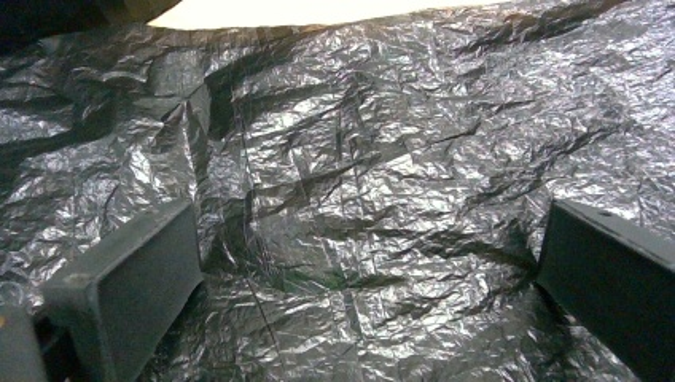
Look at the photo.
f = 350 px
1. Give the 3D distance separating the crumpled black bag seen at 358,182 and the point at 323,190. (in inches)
About 0.4 in.
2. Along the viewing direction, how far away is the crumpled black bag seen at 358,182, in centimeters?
About 10.9 cm.
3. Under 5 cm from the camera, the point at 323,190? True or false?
False.
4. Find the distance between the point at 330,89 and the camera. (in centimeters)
About 12.5 cm.
